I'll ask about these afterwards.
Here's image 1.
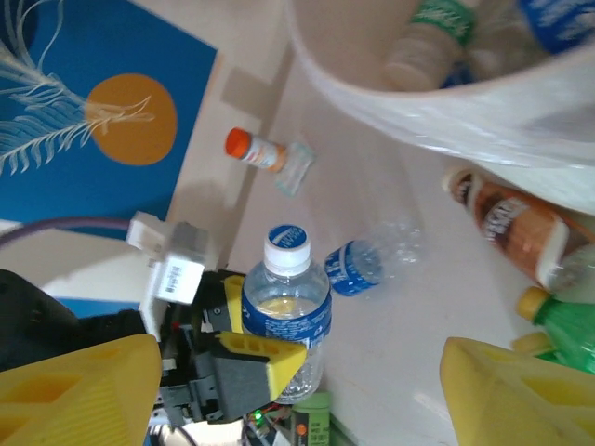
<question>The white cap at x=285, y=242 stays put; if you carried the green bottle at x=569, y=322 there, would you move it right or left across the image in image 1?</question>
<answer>left</answer>
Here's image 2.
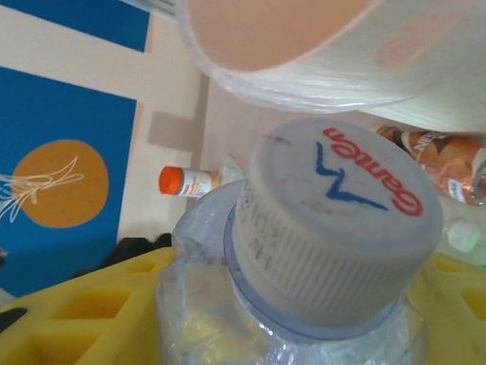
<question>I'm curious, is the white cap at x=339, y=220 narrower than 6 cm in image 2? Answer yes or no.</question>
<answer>yes</answer>
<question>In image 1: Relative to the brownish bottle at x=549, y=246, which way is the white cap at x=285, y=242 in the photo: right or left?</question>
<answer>left</answer>
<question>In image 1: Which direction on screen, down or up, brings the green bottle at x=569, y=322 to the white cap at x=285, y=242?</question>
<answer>up</answer>
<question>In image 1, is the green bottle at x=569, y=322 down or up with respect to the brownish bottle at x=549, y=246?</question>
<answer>down</answer>
